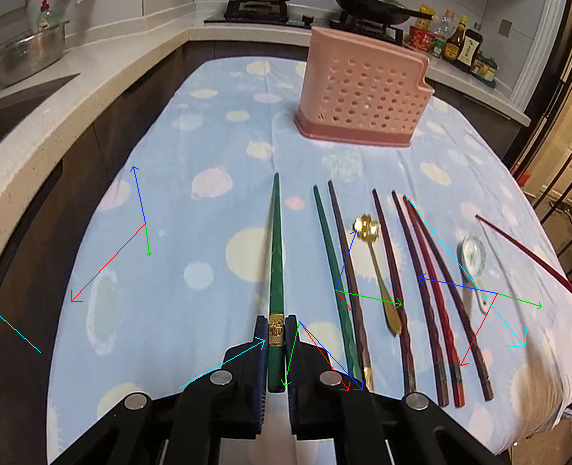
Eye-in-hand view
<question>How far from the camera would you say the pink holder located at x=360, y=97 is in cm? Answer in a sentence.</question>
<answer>That's 32.2 cm.</answer>
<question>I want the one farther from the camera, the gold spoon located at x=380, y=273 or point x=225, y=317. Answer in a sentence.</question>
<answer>The gold spoon located at x=380, y=273 is farther.</answer>
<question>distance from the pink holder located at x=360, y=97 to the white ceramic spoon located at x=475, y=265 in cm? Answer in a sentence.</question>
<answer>They're about 24.8 cm apart.</answer>
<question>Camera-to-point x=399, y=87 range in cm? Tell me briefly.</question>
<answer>31.3 cm.</answer>
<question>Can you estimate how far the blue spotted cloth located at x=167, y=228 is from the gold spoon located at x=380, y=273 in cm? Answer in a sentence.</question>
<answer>The distance is about 19.7 cm.</answer>
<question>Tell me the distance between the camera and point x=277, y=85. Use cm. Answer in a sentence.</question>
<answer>That's 47.4 cm.</answer>
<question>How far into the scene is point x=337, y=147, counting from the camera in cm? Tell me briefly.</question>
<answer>Estimated at 35.7 cm.</answer>
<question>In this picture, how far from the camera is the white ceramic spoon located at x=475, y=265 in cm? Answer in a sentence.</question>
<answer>It's about 26.4 cm away.</answer>
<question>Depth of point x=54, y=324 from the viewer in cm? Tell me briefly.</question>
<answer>Roughly 26.4 cm.</answer>
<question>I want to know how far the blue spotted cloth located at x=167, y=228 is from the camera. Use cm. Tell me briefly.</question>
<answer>23.7 cm.</answer>
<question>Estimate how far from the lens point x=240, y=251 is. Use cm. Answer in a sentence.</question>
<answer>Its depth is about 23.3 cm.</answer>
